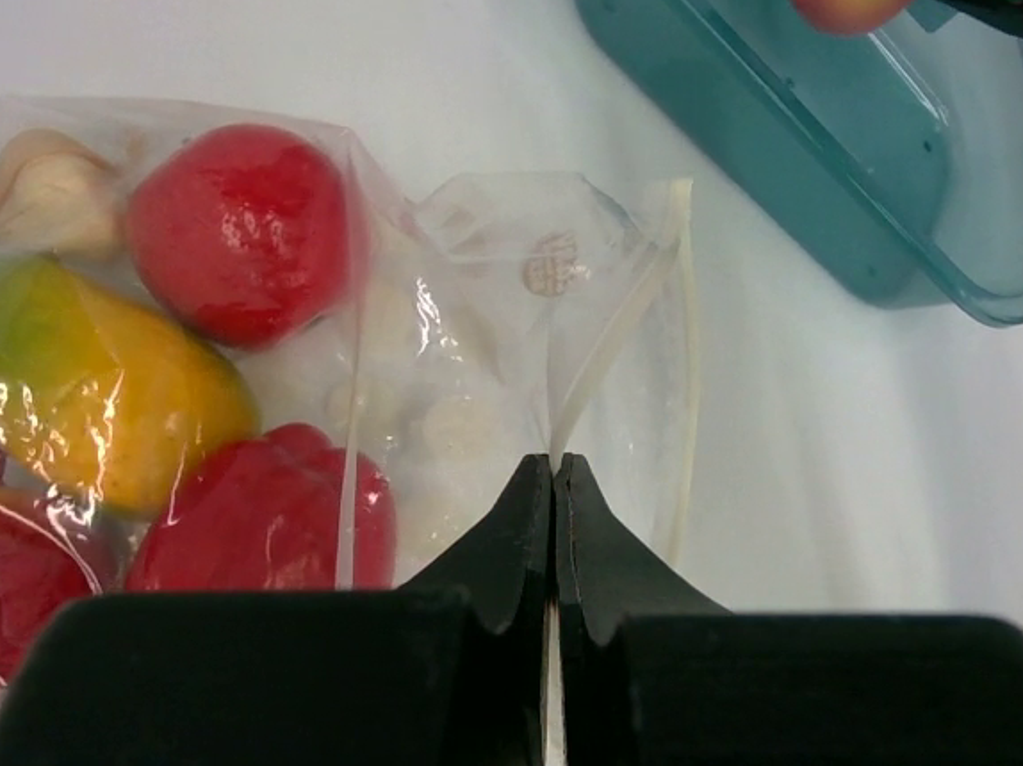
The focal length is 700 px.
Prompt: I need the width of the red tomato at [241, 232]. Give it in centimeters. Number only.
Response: 7.1

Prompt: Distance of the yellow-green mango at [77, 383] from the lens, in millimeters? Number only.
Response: 192

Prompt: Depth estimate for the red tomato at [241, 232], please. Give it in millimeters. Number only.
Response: 216

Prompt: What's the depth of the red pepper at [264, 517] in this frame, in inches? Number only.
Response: 8.4

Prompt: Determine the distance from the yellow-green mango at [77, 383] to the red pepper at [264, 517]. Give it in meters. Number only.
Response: 0.064

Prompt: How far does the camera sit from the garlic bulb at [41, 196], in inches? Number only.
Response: 9.0

